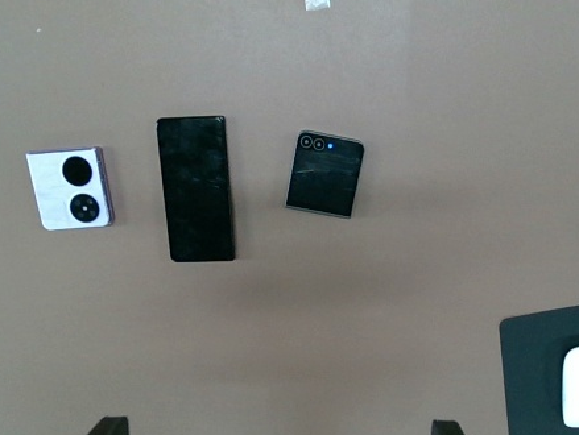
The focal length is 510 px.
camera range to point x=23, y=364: 0.627 m
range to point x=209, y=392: 0.624 m
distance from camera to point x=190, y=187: 0.552 m
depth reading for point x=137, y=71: 0.536 m
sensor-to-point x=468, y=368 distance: 0.598 m
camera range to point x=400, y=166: 0.544 m
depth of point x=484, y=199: 0.547 m
